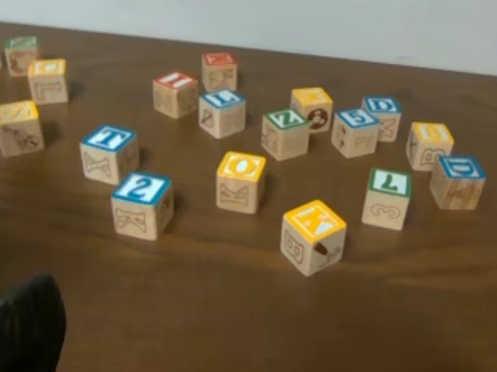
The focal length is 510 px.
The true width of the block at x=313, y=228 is 44 mm.
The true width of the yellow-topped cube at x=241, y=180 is 34 mm.
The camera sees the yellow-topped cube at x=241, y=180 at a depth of 350 mm.
